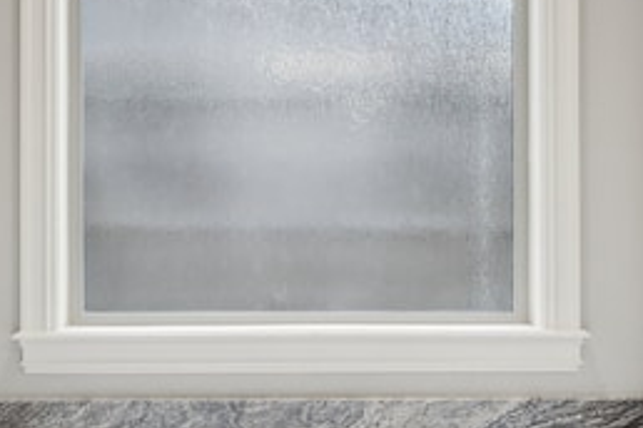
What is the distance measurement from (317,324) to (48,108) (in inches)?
31.2

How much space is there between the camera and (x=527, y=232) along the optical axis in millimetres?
2461

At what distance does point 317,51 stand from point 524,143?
54cm

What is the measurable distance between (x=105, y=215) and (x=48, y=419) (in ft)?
1.61

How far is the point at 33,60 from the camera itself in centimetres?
228

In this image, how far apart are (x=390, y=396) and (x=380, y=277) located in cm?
29

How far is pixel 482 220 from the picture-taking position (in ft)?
8.15

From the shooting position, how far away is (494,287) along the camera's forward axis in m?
2.48

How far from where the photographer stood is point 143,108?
244 centimetres

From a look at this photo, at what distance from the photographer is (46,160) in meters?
2.28

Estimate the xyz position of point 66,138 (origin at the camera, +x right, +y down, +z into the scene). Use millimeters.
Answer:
(-592, -176, 2364)

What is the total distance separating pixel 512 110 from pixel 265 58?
0.60 metres

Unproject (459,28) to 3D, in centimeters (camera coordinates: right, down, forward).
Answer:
(33, -44, 249)

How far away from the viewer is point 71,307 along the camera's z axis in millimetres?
2403

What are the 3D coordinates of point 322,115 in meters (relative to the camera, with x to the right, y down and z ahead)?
(0.00, -0.23, 2.46)

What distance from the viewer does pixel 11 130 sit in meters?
2.30

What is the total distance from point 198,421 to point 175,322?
0.83ft

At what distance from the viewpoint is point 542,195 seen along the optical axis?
2374mm
